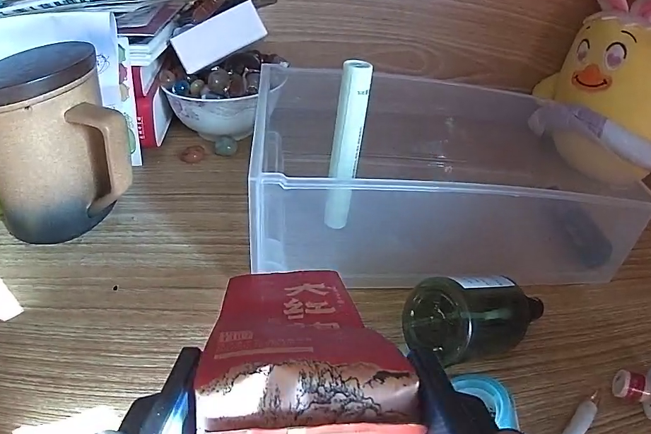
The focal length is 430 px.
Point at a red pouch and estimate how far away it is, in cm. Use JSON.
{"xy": [295, 384], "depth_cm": 9.5}
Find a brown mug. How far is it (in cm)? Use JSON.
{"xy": [55, 152], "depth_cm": 21.5}
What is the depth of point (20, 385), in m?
0.178
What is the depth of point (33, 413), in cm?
16.8
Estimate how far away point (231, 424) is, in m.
0.091
